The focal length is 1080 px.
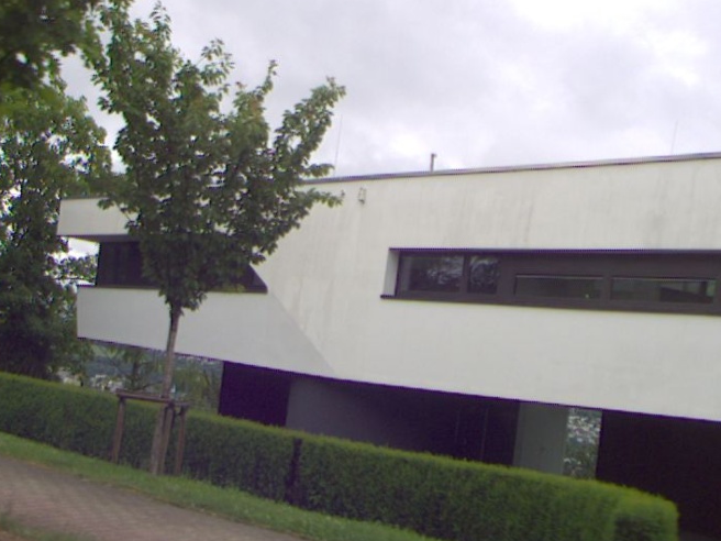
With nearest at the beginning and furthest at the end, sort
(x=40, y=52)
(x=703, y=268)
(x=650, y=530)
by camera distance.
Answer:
(x=40, y=52), (x=650, y=530), (x=703, y=268)

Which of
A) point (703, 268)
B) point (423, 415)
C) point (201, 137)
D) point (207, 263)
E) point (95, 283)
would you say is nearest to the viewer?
point (207, 263)

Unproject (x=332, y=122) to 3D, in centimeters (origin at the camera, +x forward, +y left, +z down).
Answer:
(1461, 39, -188)

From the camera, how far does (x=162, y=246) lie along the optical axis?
14.2m

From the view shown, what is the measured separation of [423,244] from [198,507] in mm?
13467

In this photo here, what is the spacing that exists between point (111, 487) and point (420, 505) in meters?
5.89

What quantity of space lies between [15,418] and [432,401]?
32.2 feet

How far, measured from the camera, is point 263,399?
34.3 meters

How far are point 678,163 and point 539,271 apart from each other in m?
3.50

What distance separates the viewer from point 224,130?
1313 centimetres

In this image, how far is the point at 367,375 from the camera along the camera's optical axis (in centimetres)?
2435

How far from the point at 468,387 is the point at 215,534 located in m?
13.3

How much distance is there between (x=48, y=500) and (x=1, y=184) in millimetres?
34400

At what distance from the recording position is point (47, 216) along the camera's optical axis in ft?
138

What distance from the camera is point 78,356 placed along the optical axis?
4756 cm

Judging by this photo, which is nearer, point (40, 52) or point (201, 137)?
point (40, 52)

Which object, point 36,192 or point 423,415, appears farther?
point 36,192

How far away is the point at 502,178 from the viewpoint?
2249 cm

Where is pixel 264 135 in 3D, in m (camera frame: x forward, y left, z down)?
(13.53, 1.22, -1.59)

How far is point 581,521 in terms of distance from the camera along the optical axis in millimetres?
11998

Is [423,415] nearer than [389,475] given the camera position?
No

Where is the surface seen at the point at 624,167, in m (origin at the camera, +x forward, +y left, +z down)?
(20.57, -4.80, -1.79)

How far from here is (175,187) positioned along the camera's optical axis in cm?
1376
